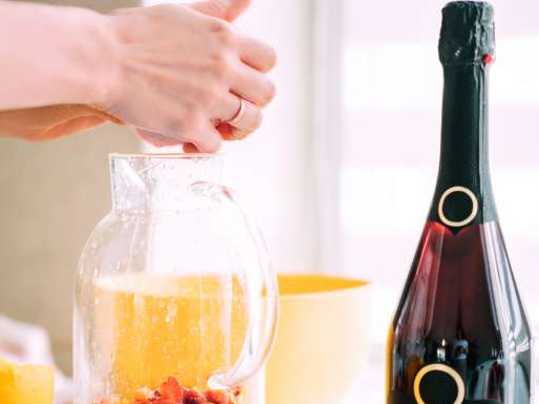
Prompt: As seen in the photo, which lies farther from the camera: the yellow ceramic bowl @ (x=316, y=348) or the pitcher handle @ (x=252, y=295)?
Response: The yellow ceramic bowl is the more distant one.

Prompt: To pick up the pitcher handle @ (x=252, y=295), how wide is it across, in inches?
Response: It's about 0.8 in across.

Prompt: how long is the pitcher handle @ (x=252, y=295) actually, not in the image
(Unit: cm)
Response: I'd guess 11.9 cm.

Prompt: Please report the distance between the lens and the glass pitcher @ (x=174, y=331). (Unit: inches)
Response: Around 43.1 in.

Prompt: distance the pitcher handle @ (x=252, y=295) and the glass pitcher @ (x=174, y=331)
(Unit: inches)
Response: Roughly 3.0 in.

